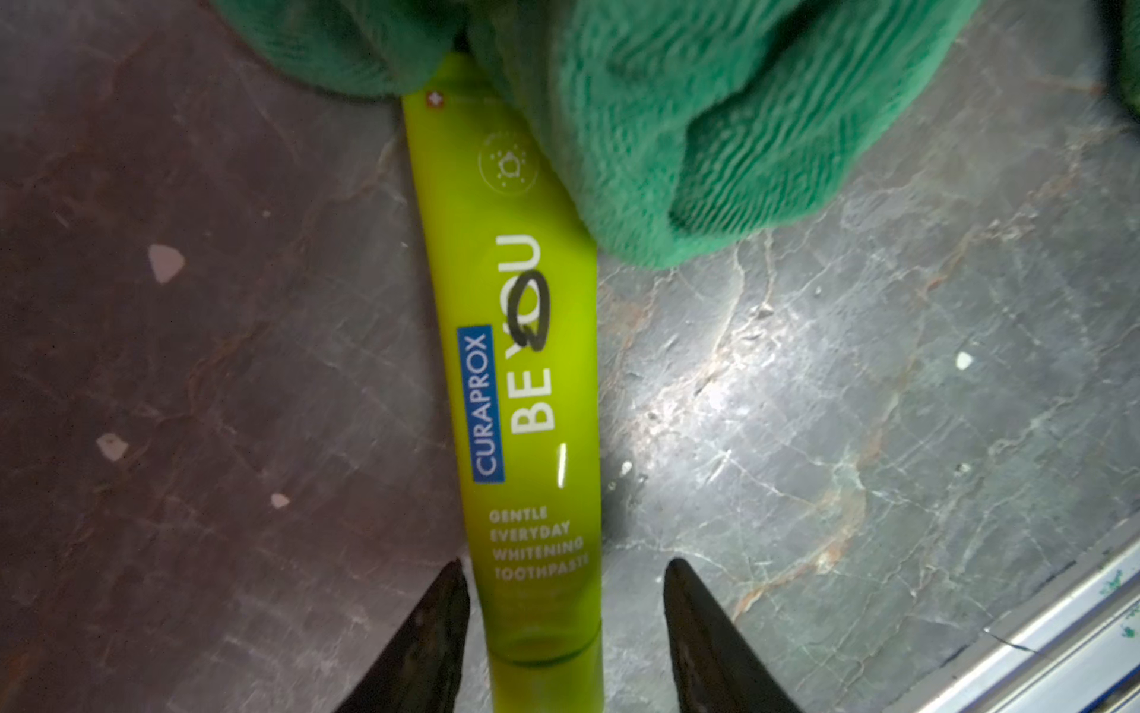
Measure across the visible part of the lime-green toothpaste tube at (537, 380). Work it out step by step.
Real span ≈ 3.4 cm
Edge pixels: (449, 394), (597, 372)
Apparent span = √((597 - 449)² + (394 - 372)²) = 150 px
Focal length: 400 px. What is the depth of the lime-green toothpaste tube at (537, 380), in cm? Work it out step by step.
Depth = focal length × real span / apparent span = 400 × 3.4 / 150 = 9.1 cm
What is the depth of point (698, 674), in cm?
7.4
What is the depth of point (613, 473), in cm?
11.4
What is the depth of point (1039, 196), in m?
0.110
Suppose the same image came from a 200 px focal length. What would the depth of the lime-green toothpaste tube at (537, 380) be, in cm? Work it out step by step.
Depth = focal length × real span / apparent span = 200 × 3.4 / 150 = 4.5 cm
